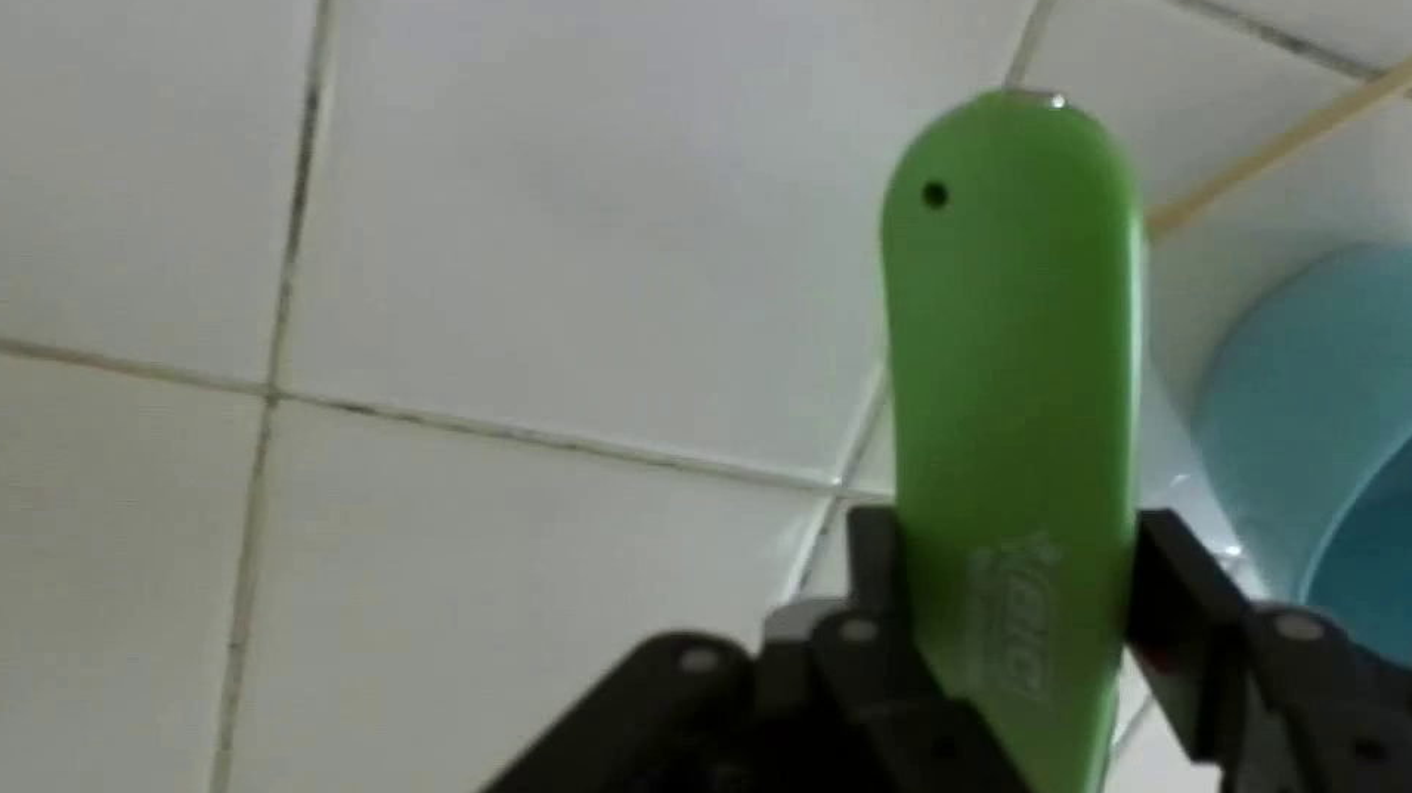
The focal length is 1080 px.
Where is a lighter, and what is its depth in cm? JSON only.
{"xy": [1012, 349], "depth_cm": 14.0}
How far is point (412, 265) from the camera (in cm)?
18.9
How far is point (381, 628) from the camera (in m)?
0.229
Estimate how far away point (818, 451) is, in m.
0.230
